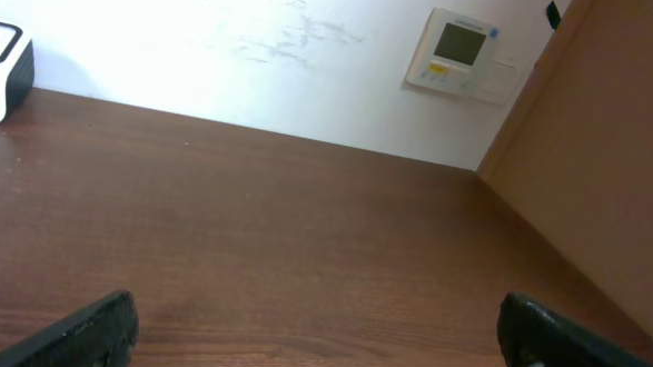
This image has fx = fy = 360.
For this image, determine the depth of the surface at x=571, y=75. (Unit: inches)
Looks like 24.5in.
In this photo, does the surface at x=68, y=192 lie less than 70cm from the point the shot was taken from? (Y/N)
Y.
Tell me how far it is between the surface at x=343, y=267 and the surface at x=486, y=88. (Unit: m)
The distance is about 0.494m.
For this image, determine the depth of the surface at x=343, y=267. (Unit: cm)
Looks like 38.3cm.
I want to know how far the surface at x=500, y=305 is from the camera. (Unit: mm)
Approximately 412mm.
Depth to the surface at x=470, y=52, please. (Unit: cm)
Approximately 64.0cm.
